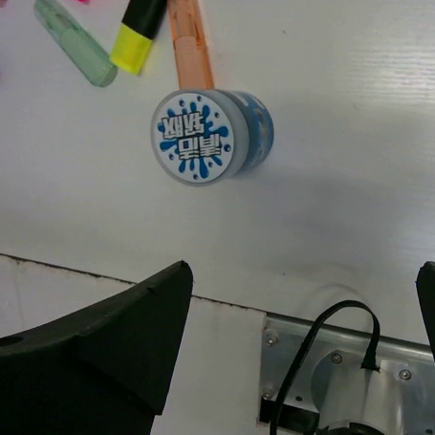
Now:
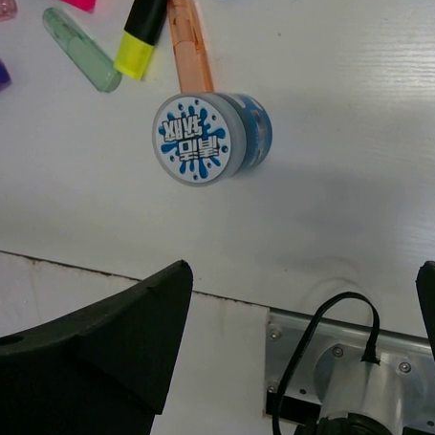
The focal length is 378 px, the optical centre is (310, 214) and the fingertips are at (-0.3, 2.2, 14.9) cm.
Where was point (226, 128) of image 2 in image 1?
[229, 126]
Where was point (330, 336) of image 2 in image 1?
[328, 342]
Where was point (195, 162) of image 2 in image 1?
[195, 160]
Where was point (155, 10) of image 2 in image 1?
[155, 2]
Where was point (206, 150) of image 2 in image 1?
[207, 149]
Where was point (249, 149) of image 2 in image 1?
[251, 149]
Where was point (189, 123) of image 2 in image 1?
[191, 120]
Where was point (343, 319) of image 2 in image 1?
[342, 325]
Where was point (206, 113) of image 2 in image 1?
[208, 110]
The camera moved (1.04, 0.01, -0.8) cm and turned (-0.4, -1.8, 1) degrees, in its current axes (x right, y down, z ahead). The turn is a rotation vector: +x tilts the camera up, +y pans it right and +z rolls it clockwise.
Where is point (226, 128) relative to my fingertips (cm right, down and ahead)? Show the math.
Same point in image 1: (229, 126)
Lens distortion: small
Corrected for the turn = (229, 126) rotated by (0.4, 1.8, -1) degrees = (240, 125)
Disparity in x = 240 − 226 = 14 px
Pixels from centre = 240 − 310 = -70 px
Depth = (focal length × move right − pixels from centre × move ahead) / disparity = (378 × 1.04 − (-70) × (-0.8)) / 14 = (393.12 − 56) / 14 = 337.12 / 14 = 24.1 cm
Right of the camera = (x − centre x) × depth / focal length = (226 − 310) × 24.1 / 378 = -5.4 cm
Down from the camera = (y − centre y) × depth / focal length = (128 − 214) × 24.1 / 378 = -5.5 cm
Offset = (right, down, depth) − fingertips = (-5.4, -5.5, 24.1) − (-0.3, 2.2, 14.9) = (-5.1, -7.7, 9.2) cm
Is that point where the fingertips would close? no
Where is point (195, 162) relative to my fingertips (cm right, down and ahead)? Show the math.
Same point in image 1: (195, 160)
Lens distortion: small
Corrected for the turn = (195, 160) rotated by (0.4, 1.8, -1) degrees = (207, 160)
Disparity in x = 207 − 195 = 12 px
Pixels from centre = 207 − 310 = -103 px
Depth = (focal length × move right − pixels from centre × move ahead) / disparity = (378 × 1.04 − (-103) × (-0.8)) / 12 = (393.12 − 82.4) / 12 = 310.72 / 12 = 25.9 cm
Right of the camera = (x − centre x) × depth / focal length = (195 − 310) × 25.9 / 378 = -7.9 cm
Down from the camera = (y − centre y) × depth / focal length = (162 − 214) × 25.9 / 378 = -3.6 cm
Offset = (right, down, depth) − fingertips = (-7.9, -3.6, 25.9) − (-0.3, 2.2, 14.9) = (-7.6, -5.8, 11.0) cm
Is that point where the fingertips would close? no
